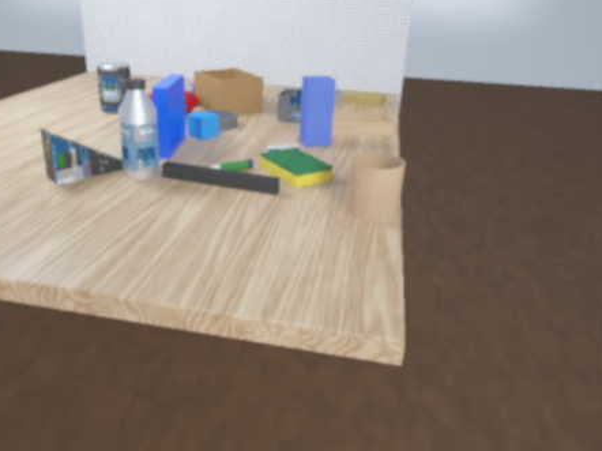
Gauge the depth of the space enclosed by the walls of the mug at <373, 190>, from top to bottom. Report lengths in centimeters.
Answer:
approximately 7.5 cm
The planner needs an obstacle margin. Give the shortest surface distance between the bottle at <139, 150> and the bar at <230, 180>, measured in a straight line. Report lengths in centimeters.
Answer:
approximately 1.0 cm
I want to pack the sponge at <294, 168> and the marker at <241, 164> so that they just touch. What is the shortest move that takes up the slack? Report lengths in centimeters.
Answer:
approximately 1.5 cm
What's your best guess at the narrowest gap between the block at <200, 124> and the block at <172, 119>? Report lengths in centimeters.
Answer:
approximately 1.1 cm
